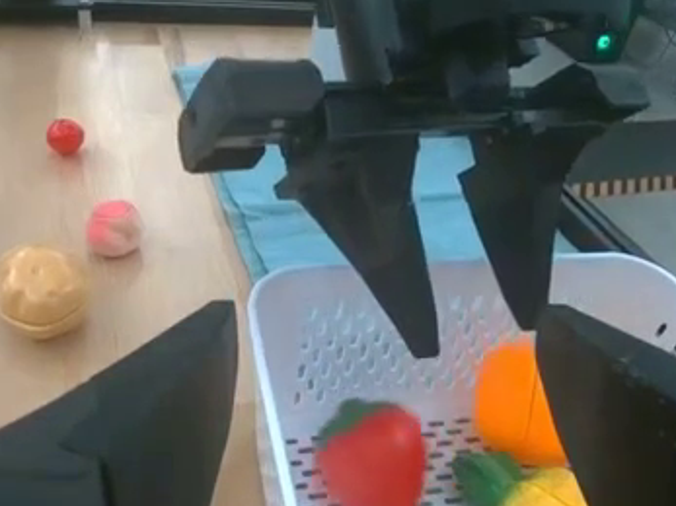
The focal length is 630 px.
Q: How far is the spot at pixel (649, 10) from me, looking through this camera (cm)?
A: approximately 320.8 centimetres
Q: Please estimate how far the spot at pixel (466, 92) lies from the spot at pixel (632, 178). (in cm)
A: approximately 231.2 centimetres
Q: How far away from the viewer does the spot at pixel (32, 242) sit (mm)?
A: approximately 364 millimetres
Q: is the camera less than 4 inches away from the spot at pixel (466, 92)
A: nope
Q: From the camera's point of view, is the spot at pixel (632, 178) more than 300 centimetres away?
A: nope
